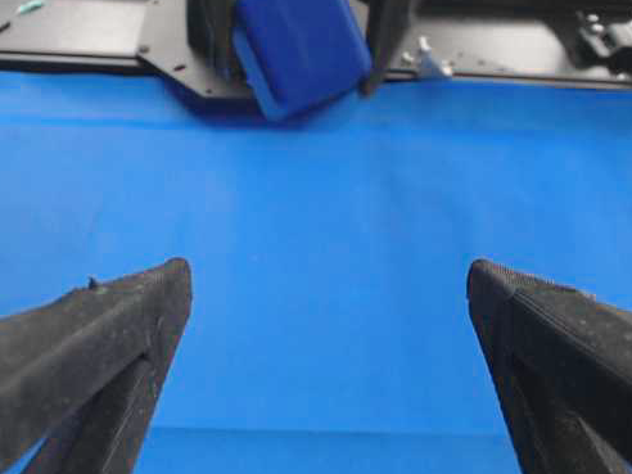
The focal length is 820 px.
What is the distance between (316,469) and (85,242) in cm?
21.4

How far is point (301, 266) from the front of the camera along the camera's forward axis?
1.693ft

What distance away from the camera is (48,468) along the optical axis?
129 mm

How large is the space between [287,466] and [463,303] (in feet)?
0.518

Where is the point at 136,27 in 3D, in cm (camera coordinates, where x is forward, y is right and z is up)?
(71.6, -15.7, 18.3)

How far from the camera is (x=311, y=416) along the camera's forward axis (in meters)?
0.437

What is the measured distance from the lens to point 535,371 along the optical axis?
0.412 ft

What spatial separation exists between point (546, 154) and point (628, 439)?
553 mm

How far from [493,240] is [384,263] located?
3.14 inches

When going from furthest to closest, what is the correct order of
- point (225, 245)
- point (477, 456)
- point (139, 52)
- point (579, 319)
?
1. point (139, 52)
2. point (225, 245)
3. point (477, 456)
4. point (579, 319)

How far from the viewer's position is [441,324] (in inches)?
19.30

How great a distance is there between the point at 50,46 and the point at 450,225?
369 mm

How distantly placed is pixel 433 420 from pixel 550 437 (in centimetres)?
31.9

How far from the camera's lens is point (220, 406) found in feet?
1.435

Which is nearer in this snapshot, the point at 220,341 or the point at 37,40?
the point at 220,341

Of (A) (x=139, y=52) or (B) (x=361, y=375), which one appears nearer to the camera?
(B) (x=361, y=375)

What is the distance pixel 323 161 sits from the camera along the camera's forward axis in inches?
23.37

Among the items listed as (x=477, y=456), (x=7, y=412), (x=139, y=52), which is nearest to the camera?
(x=7, y=412)

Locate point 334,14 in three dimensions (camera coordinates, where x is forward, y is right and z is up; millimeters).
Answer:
(310, 7, 84)

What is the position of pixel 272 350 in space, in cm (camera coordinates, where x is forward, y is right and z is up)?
(46.7, -2.5, -6.5)

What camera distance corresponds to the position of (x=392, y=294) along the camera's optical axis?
50.5cm

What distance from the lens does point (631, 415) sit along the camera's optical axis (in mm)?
91
